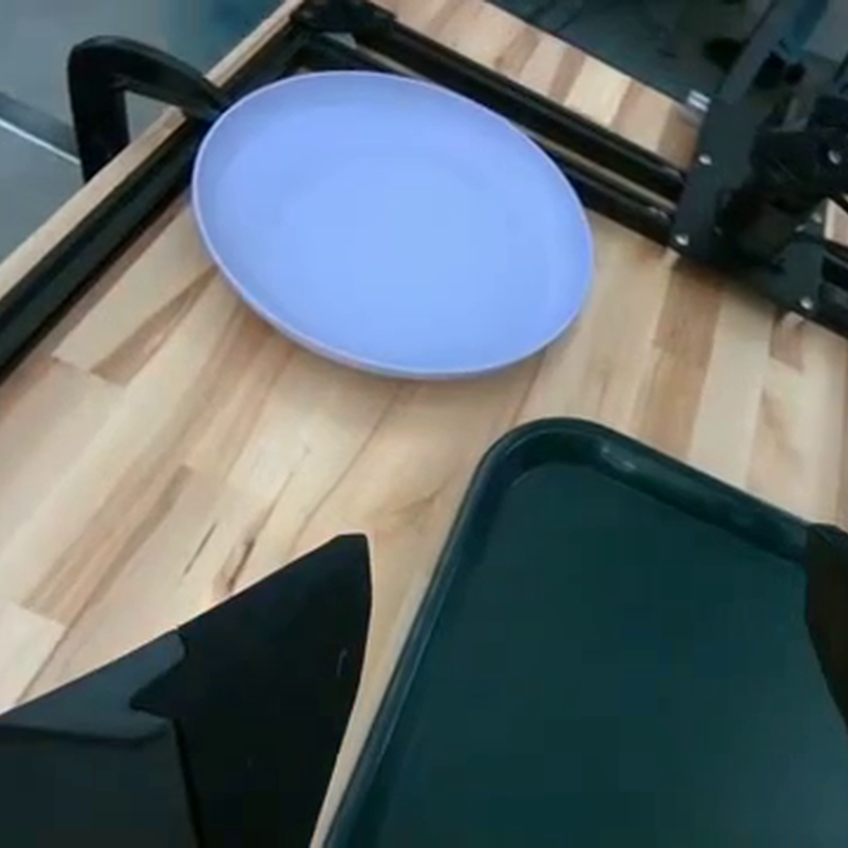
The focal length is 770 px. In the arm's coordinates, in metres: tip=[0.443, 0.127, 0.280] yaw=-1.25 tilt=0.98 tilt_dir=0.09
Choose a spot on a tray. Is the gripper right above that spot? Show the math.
Tray: at (608, 717)
Going straight down, the gripper lands at: (336, 817)
Offset right in the image ≈ 0.132 m
Offset up in the image ≈ 0.050 m
Image right, in the arm's axes = (cos(yaw), sin(yaw)) = (cos(-1.25), sin(-1.25)) = (0.315, -0.949)
Image up, in the arm's axes = (-sin(yaw), cos(yaw)) = (0.949, 0.315)
Move = offset right × image right + offset up × image up = 0.132 × (0.315, -0.949) + 0.050 × (0.949, 0.315) = (0.089, -0.110) m
Goal = tip + move = (0.443, 0.127) + (0.089, -0.110) = (0.532, 0.017) m
Length of the move = √(0.089² + (-0.110)²) = 0.141 m
Lined up (within 0.02 m)? 0.141 ≥ 0.02, so no
